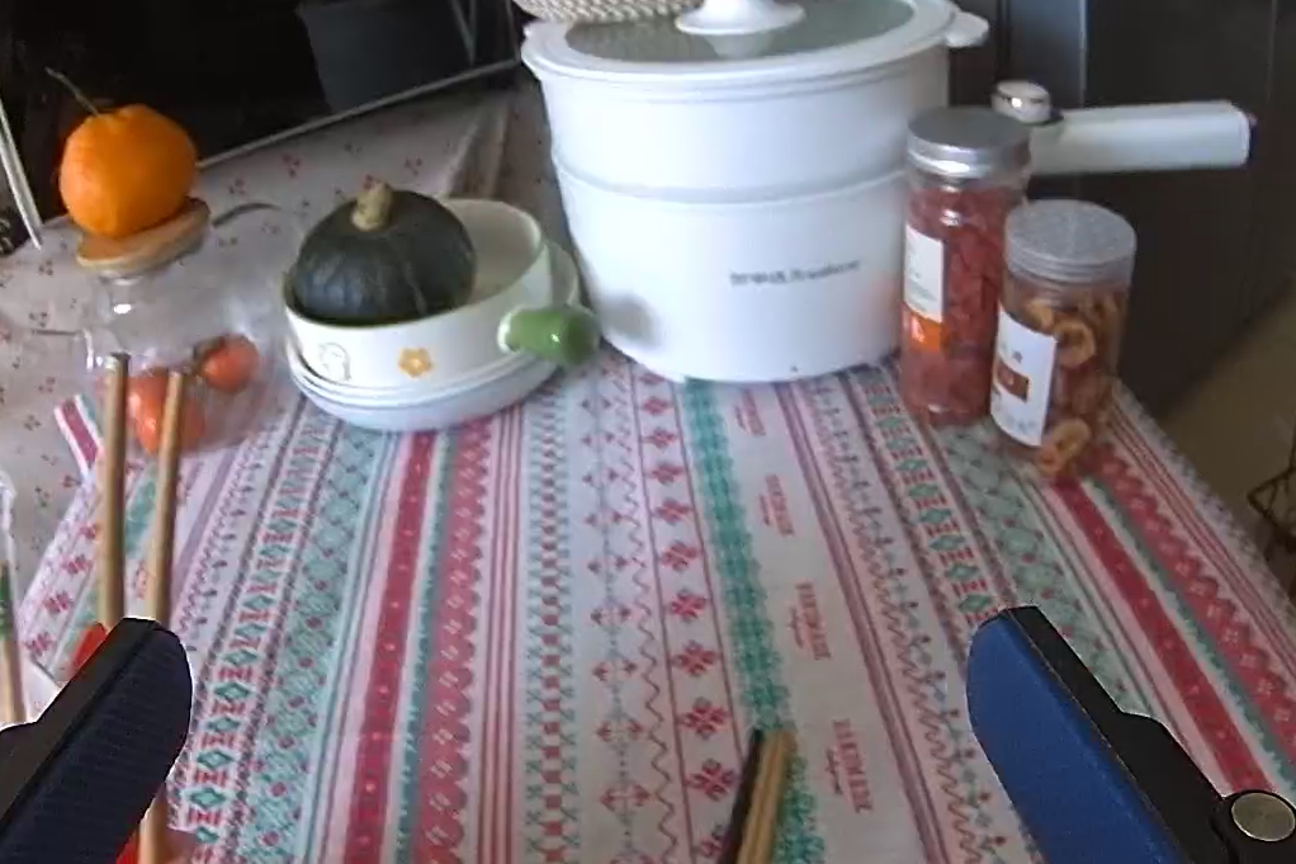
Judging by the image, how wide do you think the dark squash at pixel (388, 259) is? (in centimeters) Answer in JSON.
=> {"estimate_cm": 9.6}
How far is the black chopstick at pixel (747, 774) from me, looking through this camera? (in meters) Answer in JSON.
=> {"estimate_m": 0.300}
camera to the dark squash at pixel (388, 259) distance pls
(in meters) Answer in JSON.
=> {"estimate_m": 0.483}
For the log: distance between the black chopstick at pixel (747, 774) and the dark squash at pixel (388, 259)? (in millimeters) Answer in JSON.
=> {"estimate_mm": 310}
